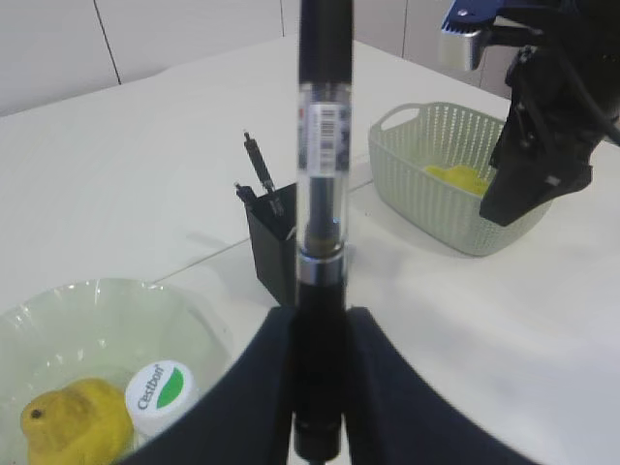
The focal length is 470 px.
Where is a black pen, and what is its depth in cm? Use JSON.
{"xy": [250, 144], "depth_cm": 44.8}
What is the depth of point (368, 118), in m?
0.819
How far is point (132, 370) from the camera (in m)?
0.444
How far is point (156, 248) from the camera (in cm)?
58.5
